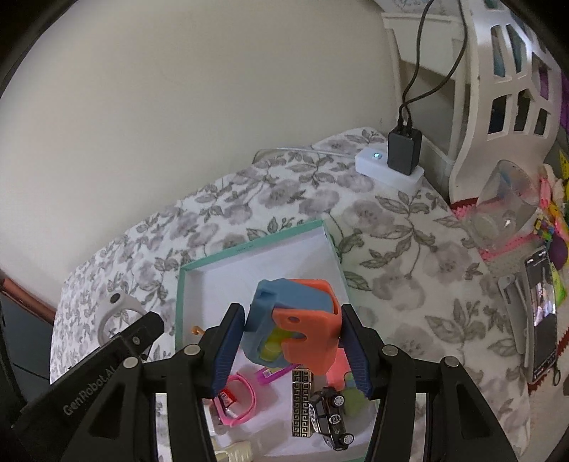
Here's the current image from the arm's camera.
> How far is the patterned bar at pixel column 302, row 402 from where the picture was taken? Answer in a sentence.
The patterned bar at pixel column 302, row 402 sits about 18.6 centimeters away.
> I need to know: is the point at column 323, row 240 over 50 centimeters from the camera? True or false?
false
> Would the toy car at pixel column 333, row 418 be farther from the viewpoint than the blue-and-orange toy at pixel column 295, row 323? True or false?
true
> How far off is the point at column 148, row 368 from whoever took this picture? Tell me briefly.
6.1 centimeters or so.
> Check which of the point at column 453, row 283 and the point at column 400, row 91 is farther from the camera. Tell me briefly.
The point at column 400, row 91.
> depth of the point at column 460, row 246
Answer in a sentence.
I'd estimate 23.3 centimeters.
